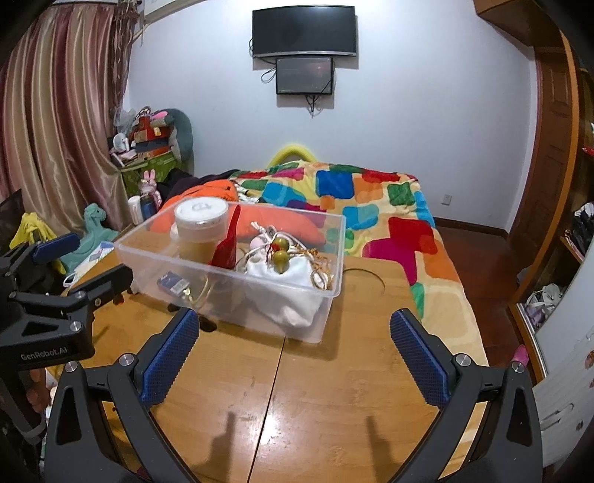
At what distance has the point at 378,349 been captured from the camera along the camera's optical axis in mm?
210

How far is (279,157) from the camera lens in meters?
1.681

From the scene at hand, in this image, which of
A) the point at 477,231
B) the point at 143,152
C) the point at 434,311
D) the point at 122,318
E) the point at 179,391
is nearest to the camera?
the point at 179,391

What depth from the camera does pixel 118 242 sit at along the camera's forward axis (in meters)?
0.217

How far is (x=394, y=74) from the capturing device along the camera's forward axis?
1158 mm

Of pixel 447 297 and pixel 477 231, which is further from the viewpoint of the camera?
pixel 477 231

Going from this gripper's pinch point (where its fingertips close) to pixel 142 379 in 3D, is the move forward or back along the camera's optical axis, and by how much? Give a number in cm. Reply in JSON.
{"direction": "back", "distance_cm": 7.5}

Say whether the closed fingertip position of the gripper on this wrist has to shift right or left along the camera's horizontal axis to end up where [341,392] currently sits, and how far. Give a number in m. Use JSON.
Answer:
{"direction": "right", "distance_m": 0.042}

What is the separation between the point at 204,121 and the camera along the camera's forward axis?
1.590 meters

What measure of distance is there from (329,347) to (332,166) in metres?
0.845

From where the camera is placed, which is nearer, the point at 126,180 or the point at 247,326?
the point at 247,326

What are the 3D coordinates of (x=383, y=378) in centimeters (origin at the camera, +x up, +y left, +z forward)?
(-12.4, -8.6, 18.0)

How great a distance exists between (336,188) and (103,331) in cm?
79.9

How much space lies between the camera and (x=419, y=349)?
73 mm

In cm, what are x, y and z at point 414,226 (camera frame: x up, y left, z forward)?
(6.0, -36.4, 61.5)

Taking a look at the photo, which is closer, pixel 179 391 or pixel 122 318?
pixel 179 391

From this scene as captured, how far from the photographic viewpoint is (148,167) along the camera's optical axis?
54.75 inches

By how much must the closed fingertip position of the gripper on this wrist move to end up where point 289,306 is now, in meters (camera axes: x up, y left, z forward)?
(-0.014, 0.004, 0.062)

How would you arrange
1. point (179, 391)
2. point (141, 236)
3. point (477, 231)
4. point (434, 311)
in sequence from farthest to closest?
1. point (477, 231)
2. point (434, 311)
3. point (141, 236)
4. point (179, 391)

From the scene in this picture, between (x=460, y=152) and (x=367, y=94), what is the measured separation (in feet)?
2.861

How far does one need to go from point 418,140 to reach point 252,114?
127.9 centimetres

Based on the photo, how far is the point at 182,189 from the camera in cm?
96.0

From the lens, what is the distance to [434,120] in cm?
127.9

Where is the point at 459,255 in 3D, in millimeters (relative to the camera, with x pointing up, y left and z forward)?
(-65, -1243, 1375)

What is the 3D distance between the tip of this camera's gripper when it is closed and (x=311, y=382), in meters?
0.100

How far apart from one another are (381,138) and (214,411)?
177.1cm

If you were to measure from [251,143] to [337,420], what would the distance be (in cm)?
182.8
